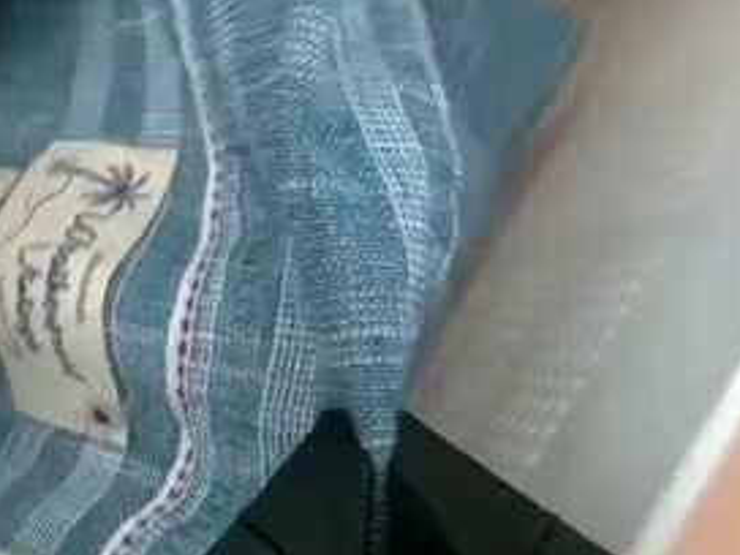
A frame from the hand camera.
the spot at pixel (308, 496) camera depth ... 7.9cm
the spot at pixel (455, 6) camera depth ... 16.6cm
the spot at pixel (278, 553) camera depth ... 6.7cm
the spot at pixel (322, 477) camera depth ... 8.3cm
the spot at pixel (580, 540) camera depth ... 7.2cm
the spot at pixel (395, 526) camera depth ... 8.7cm
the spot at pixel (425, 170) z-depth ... 10.9cm
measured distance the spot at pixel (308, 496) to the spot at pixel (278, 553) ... 1.2cm
